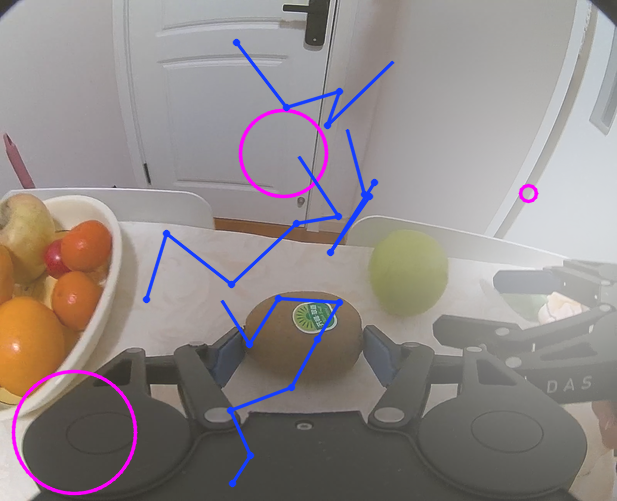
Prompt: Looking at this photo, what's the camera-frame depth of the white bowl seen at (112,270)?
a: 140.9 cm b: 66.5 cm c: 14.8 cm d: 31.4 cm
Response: c

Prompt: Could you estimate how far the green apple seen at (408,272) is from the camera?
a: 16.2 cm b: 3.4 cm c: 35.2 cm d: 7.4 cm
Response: a

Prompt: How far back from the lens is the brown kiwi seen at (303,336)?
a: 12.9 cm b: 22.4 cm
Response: a

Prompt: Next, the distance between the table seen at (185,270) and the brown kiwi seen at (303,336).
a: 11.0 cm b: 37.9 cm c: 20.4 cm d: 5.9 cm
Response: a

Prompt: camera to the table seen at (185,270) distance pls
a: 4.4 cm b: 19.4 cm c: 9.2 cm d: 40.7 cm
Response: b

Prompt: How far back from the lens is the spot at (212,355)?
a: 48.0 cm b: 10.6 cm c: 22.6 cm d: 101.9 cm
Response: b

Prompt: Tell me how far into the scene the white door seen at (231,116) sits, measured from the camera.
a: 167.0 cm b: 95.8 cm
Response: b

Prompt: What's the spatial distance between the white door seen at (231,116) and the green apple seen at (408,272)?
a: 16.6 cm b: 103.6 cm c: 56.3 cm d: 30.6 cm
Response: b

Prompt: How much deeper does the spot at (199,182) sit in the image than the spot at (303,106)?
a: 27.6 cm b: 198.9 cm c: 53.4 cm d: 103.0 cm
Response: a

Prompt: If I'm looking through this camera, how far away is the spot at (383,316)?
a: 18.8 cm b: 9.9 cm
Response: a

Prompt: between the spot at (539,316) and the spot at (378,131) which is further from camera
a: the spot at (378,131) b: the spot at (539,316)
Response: a

